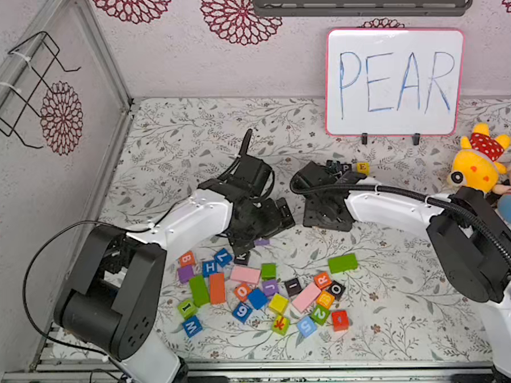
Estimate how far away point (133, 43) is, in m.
1.123
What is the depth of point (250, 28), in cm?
110.4
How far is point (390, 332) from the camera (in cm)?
83.3
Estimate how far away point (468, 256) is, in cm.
53.4
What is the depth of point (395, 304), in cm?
86.9
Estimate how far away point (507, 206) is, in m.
0.982
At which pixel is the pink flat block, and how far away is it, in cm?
(248, 274), 91.1 cm
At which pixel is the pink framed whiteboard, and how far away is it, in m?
(380, 81), 1.086 m
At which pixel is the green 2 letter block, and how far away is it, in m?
(319, 314), 0.840 m
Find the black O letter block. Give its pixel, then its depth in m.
(336, 288), 0.873 m
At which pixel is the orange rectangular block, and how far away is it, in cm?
(217, 280), 89.3 cm
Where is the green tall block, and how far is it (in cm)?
(199, 288), 87.8 cm
